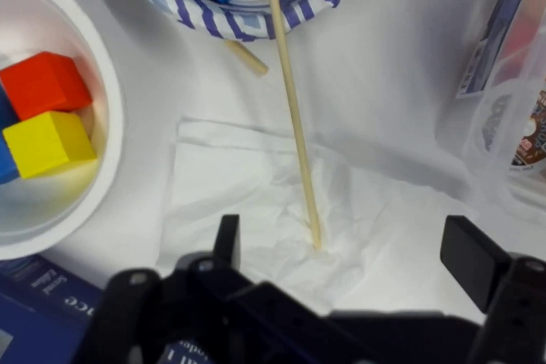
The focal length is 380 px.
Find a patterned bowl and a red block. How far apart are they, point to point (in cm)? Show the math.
Patterned bowl: pixel (238, 19), depth ≈ 20.6 cm
Red block: pixel (43, 85), depth ≈ 20.4 cm
Difference in the image plane ≈ 11.1 cm
Depth difference = 20.6 − 20.4 = 0.2 cm
Total distance = √(difference in the image plane² + depth difference²) = √(11.1² + 0.2²) = 11.1 cm
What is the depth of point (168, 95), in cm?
24.3
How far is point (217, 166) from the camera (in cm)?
24.4
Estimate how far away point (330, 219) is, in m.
0.257
